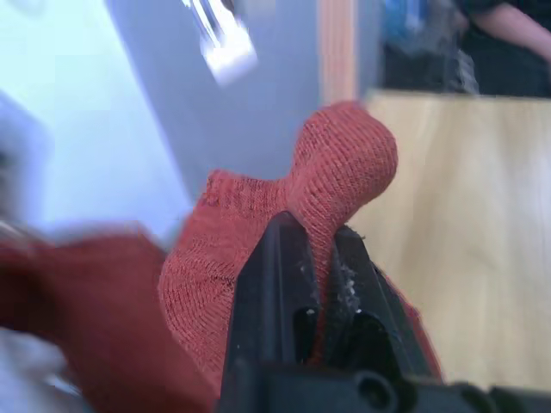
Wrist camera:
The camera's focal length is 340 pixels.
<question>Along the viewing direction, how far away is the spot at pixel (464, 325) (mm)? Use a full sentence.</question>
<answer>The spot at pixel (464, 325) lies at roughly 253 millimetres from the camera.</answer>
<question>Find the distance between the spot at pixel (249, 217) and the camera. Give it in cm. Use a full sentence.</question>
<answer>Along the camera's viewing axis, the spot at pixel (249, 217) is 11.0 centimetres out.</answer>
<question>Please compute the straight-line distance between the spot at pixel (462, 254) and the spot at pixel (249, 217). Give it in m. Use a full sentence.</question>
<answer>The distance of the spot at pixel (462, 254) from the spot at pixel (249, 217) is about 0.264 metres.</answer>
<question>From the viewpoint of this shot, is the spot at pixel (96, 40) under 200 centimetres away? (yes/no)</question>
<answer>yes</answer>
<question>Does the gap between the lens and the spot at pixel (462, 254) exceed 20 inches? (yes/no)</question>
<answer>no</answer>
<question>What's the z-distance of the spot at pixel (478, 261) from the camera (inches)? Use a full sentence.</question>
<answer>Measured from the camera, the spot at pixel (478, 261) is 11.4 inches away.</answer>
